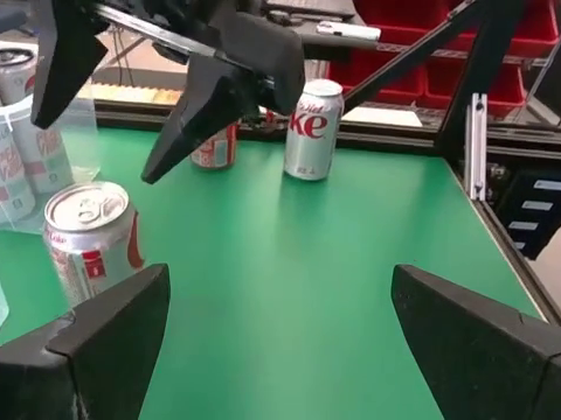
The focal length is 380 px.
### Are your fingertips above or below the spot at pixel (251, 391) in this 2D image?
above

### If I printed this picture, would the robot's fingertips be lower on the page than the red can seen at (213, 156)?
yes

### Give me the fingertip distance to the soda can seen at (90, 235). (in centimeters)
17.2

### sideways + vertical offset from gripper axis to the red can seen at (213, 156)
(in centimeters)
5.9 to the left / 4.5 down

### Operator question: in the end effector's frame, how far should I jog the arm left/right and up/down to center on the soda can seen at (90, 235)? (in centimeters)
11.1 to the left / 4.0 down

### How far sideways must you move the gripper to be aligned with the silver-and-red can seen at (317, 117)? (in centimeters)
7.1 to the right

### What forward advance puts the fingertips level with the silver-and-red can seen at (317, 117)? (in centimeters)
37.0

